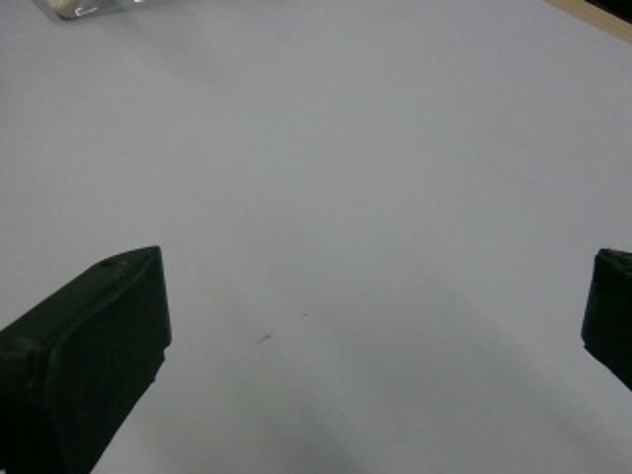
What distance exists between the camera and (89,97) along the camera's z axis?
24.4 cm

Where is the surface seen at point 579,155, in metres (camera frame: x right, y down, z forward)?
(0.159, -0.050, 0.250)

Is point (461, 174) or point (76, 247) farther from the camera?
point (461, 174)

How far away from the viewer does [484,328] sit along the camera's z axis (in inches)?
7.09

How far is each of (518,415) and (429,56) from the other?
240mm

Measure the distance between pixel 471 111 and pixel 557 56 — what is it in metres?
0.112

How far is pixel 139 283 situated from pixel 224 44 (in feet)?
0.822

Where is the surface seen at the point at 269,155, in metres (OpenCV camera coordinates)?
(-0.024, -0.043, 0.230)

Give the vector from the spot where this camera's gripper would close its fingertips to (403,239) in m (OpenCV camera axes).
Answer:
(0.027, -0.005, 0.092)

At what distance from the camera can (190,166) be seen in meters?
0.221

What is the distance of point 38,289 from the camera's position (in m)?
0.176

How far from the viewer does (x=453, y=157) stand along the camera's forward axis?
24.0 cm

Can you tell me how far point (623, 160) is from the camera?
249 millimetres

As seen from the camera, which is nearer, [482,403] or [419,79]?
[482,403]

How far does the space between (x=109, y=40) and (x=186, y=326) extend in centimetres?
20.8

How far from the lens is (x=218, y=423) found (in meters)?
0.152

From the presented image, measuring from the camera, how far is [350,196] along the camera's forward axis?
0.217 metres

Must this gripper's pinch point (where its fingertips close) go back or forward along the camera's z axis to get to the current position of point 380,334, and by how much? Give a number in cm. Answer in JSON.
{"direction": "forward", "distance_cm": 6.4}

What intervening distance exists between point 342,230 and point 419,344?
0.064 m

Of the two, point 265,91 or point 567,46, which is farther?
point 567,46

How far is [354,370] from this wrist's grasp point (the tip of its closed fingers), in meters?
0.071

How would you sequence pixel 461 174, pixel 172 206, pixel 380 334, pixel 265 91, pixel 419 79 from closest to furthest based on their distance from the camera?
pixel 380 334
pixel 172 206
pixel 461 174
pixel 265 91
pixel 419 79

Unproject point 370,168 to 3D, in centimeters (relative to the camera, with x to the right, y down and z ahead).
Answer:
(2.9, -3.6, 22.9)

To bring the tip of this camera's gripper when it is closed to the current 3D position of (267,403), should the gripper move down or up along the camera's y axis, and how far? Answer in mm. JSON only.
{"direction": "down", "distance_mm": 54}

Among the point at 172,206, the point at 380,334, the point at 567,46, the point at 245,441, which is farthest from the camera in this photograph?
the point at 567,46

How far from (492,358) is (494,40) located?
0.255 m

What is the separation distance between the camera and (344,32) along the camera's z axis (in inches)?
12.06
